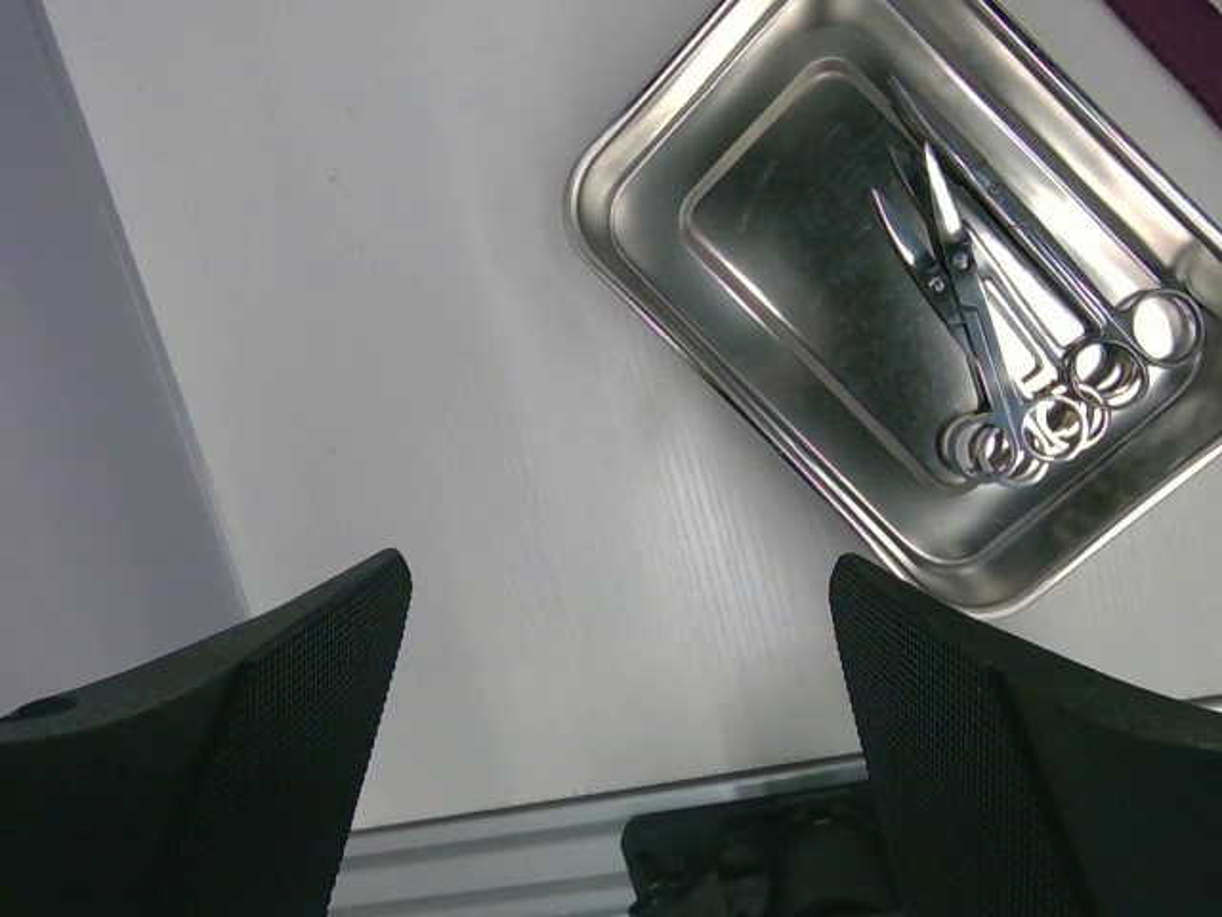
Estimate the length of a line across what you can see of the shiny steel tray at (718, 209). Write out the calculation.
True size ≈ 24.1 cm
Edge pixels: (696, 34), (1156, 500)
Size in pixels = sqrt((1156 - 696)^2 + (500 - 34)^2) = 655 px
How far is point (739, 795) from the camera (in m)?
0.359
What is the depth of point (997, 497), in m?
0.313
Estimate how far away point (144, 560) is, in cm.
38.8
